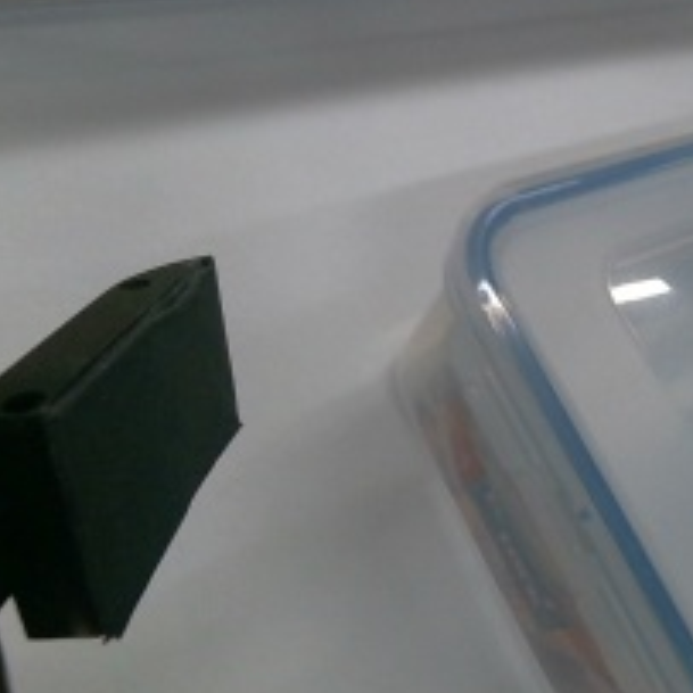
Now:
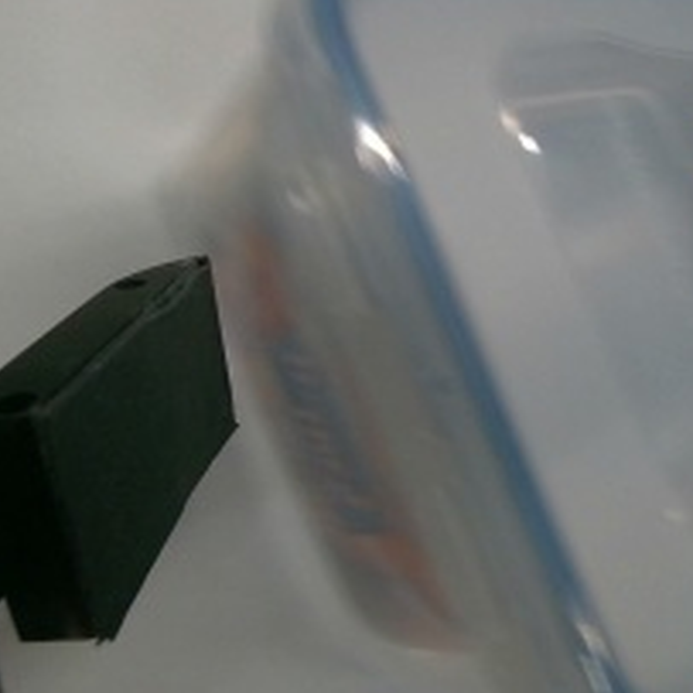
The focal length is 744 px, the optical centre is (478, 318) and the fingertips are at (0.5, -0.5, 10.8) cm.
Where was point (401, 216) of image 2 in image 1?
[535, 383]
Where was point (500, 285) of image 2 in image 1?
[621, 430]
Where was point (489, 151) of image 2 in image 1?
[603, 328]
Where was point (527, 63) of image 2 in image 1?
[626, 260]
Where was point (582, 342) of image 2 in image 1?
out of view
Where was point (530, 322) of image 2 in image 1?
[649, 458]
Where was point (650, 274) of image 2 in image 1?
out of view
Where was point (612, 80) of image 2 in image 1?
out of view
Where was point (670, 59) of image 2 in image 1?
out of view
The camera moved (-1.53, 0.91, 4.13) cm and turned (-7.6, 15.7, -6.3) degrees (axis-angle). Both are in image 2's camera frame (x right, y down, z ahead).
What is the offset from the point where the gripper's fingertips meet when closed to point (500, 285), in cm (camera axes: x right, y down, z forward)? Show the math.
Same point in image 1: (621, 430)
Lens distortion: small
Without the rotation = (621, 430) rotated by (7.6, -15.7, 6.3) degrees = (407, 333)
Parallax in x = 407 − 500 = -93 px
Pixels from centre = 407 − 478 = -71 px
Depth = (focal length × move right − pixels from centre × move ahead) ÷ parallax = (744 × (-1.53) − (-71) × 4.13) ÷ (-93) = (-1138.32 − (-293.23)) ÷ (-93) = -845.09 ÷ (-93) = 9.1 cm
Right of the camera = (x − centre x) × depth ÷ focal length = (500 − 478) × 9.1 ÷ 744 = 0.3 cm
Down from the camera = (y − centre y) × depth ÷ focal length = (285 − 318) × 9.1 ÷ 744 = -0.4 cm
Offset = (right, down, depth) − fingertips = (0.3, -0.4, 9.1) − (0.5, -0.5, 10.8) = (-0.2, 0.1, -1.7) cm
Between the fingers? yes
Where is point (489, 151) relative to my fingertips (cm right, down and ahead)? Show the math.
Same point in image 1: (603, 328)
Lens distortion: small
Without the rotation = (603, 328) rotated by (7.6, -15.7, 6.3) degrees = (402, 231)
Parallax in x = 402 − 489 = -87 px
Pixels from centre = 402 − 478 = -76 px
Depth = (focal length × move right − pixels from centre × move ahead) ÷ parallax = (744 × (-1.53) − (-76) × 4.13) ÷ (-87) = (-1138.32 − (-313.88)) ÷ (-87) = -824.44 ÷ (-87) = 9.5 cm
Right of the camera = (x − centre x) × depth ÷ focal length = (489 − 478) × 9.5 ÷ 744 = 0.1 cm
Down from the camera = (y − centre y) × depth ÷ focal length = (151 − 318) × 9.5 ÷ 744 = -2.1 cm
Offset = (right, down, depth) − fingertips = (0.1, -2.1, 9.5) − (0.5, -0.5, 10.8) = (-0.4, -1.6, -1.3) cm
Between the fingers? no
